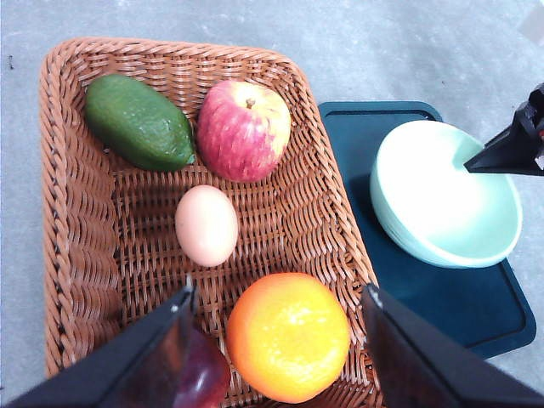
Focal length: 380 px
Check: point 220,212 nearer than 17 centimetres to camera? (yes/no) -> no
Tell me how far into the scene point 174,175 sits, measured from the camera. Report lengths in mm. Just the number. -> 314
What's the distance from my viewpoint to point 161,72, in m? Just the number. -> 0.309
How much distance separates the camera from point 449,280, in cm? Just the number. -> 36.6
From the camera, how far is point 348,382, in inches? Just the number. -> 10.4
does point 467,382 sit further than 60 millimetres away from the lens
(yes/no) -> yes
